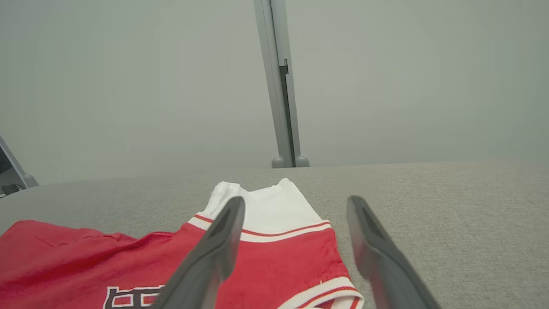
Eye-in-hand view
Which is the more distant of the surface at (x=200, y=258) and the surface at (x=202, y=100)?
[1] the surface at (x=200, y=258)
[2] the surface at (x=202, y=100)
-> 2
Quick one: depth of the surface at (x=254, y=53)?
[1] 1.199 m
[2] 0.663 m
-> 2
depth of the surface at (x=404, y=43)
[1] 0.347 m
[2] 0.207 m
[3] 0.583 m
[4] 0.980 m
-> 3
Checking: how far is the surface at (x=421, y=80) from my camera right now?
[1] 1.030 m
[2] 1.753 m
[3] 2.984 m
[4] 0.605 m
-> 4
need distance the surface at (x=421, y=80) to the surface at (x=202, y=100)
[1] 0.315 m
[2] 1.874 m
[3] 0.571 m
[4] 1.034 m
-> 3
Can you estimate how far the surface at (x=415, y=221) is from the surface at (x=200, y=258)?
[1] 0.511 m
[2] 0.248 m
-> 2
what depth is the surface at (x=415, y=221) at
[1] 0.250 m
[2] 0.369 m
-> 1
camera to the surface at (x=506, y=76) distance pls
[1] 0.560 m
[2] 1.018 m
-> 1
